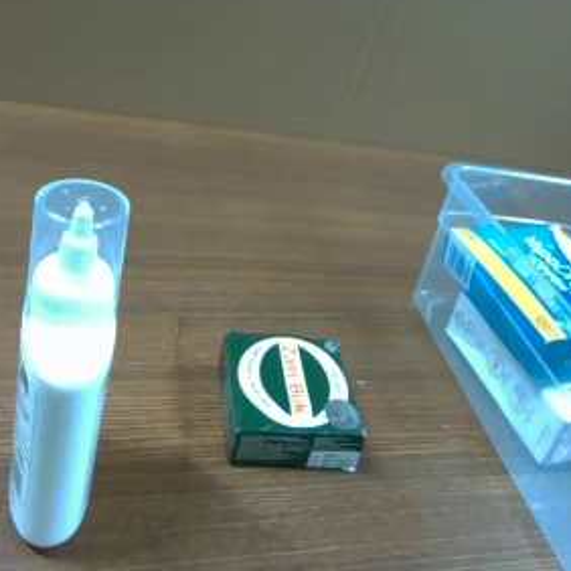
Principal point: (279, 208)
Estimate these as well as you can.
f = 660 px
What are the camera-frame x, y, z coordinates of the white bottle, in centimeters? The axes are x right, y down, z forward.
(-6.4, 3.0, 20.3)
